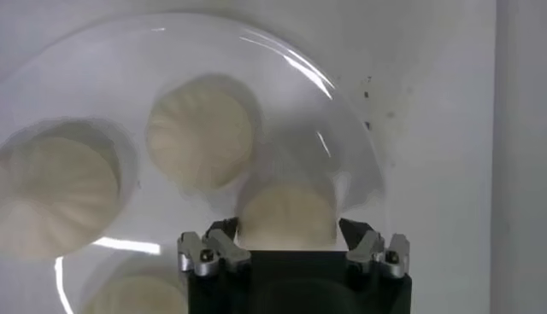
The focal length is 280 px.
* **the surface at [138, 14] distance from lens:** 23 centimetres.
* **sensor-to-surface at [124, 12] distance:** 23 centimetres.
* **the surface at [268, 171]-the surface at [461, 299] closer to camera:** The surface at [268, 171].
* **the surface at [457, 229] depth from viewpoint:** 28 centimetres.
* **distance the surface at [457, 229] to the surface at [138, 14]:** 35 centimetres.
